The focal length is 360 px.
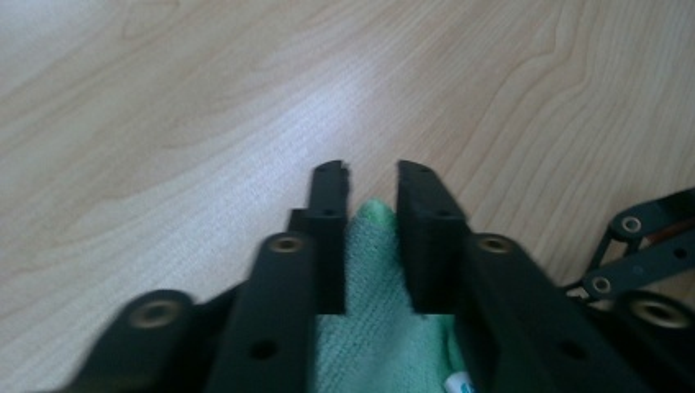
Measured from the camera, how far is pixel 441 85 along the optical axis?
0.609 feet

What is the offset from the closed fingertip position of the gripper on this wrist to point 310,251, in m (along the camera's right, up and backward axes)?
(-0.018, -0.005, 0.036)

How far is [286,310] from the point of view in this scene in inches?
2.36

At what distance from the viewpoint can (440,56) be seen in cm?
19.1

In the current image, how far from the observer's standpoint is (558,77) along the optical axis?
0.206 metres

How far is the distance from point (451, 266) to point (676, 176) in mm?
205

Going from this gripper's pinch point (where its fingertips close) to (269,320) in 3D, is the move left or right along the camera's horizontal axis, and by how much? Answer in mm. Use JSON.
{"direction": "left", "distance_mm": 23}

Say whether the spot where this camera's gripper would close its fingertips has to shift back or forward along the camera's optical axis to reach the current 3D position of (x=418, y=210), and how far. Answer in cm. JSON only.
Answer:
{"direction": "back", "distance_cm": 2.5}

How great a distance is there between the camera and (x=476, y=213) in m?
0.169

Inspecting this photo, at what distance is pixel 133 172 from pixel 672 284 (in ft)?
0.863

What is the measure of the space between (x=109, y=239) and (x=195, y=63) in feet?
0.277

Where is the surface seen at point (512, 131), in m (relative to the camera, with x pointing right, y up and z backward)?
(0.088, 0.034, -0.187)

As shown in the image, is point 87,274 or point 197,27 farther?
point 197,27

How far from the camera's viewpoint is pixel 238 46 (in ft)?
0.547

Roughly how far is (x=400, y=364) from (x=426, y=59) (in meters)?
0.149

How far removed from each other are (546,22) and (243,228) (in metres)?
0.217

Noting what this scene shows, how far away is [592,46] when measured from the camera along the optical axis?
0.719 feet

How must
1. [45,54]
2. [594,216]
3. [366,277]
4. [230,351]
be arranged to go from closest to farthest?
1. [230,351]
2. [366,277]
3. [45,54]
4. [594,216]

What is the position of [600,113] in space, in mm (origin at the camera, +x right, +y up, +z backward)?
(149, 48, -205)

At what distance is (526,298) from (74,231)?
5.92 inches

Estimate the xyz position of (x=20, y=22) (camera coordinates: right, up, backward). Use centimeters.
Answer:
(-13.7, 7.3, -14.9)

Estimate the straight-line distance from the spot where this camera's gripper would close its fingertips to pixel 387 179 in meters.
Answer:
0.055

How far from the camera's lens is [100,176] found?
5.45 inches

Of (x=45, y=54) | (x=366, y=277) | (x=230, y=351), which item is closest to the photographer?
(x=230, y=351)

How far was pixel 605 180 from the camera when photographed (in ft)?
0.629

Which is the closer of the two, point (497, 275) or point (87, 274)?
point (497, 275)

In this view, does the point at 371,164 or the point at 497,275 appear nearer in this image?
the point at 497,275
